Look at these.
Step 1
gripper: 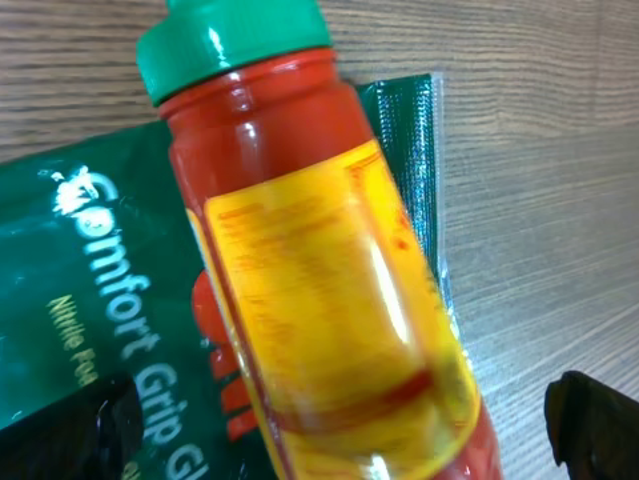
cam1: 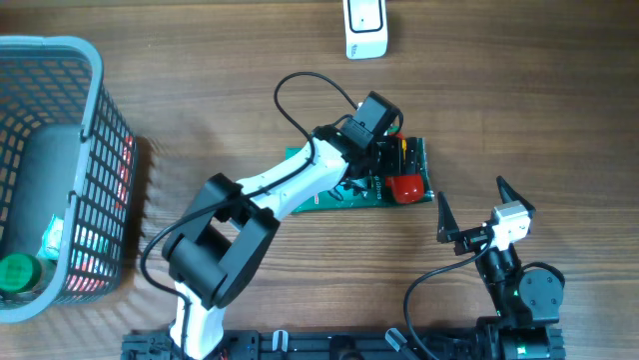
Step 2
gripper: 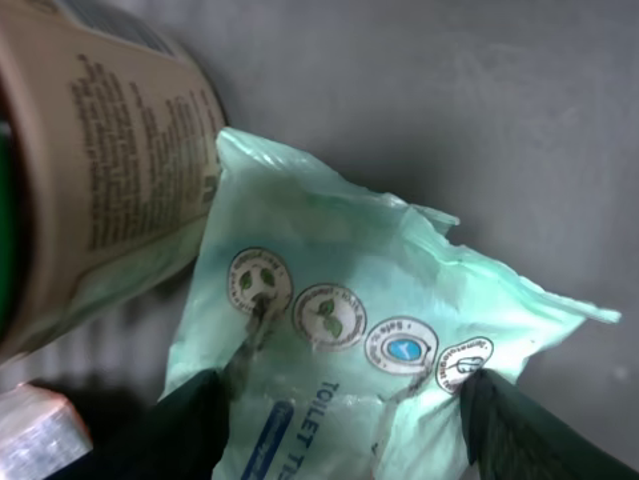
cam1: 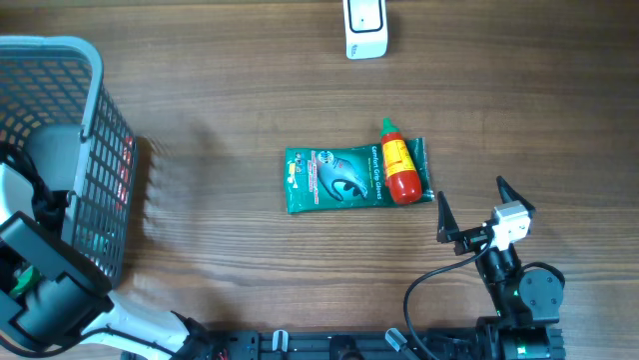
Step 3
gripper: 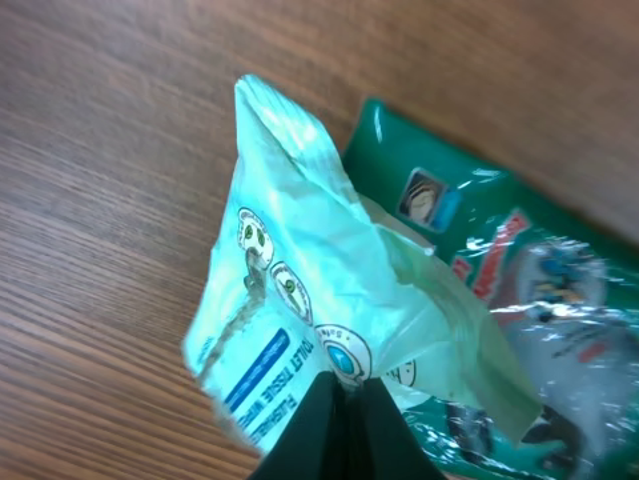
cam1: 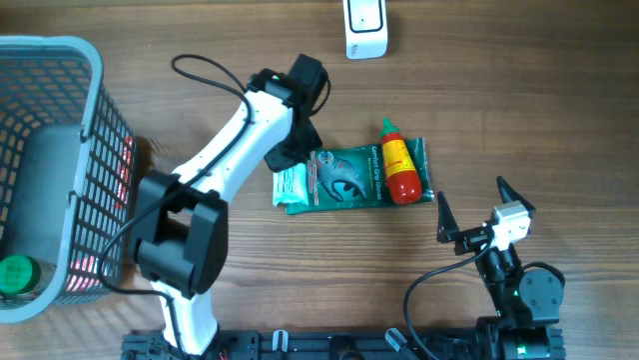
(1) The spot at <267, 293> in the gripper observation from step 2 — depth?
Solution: ~9.0 centimeters.
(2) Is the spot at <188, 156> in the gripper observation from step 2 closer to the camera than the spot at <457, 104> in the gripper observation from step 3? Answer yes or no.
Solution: Yes.
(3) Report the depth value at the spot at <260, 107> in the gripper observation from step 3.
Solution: ~12.9 centimeters.
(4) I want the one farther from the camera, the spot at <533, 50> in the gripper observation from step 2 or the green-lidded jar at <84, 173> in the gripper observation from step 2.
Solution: The spot at <533, 50> in the gripper observation from step 2.
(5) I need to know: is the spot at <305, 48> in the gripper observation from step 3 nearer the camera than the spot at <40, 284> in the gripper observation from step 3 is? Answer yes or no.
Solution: Yes.
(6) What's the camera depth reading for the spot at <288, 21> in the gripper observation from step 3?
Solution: ~13.8 centimeters.
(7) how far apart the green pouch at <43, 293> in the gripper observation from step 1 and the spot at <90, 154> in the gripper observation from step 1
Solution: ~3.3 centimeters.
